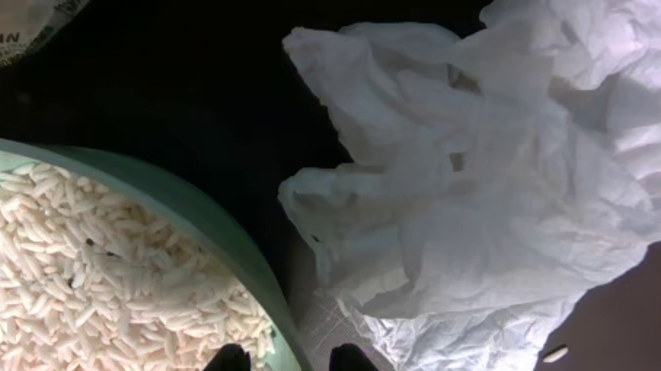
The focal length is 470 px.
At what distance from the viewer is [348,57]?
7.1 cm

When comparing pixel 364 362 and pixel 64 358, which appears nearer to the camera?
pixel 364 362

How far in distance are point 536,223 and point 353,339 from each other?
59 mm

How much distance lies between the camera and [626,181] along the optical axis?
81 mm

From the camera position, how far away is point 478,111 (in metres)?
0.079

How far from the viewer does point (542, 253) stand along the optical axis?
0.092 metres

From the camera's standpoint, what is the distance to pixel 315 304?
12.2 cm

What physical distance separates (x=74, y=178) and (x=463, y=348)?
99mm

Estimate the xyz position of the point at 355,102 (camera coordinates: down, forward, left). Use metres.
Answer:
(-0.013, 0.074, -0.004)

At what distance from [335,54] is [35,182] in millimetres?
81

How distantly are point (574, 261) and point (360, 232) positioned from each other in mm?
40

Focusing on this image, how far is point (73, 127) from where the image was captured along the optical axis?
10.8 centimetres

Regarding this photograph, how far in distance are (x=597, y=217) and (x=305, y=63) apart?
56 mm

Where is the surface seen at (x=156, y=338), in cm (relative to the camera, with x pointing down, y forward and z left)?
(3.7, 10.9, 4.2)

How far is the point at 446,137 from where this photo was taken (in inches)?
3.04

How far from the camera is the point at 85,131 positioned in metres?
0.109

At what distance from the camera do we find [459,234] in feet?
0.296

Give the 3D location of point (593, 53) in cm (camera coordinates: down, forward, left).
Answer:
(-2.3, 8.8, -4.6)

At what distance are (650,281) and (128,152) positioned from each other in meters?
0.133

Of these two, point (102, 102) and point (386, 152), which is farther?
point (102, 102)
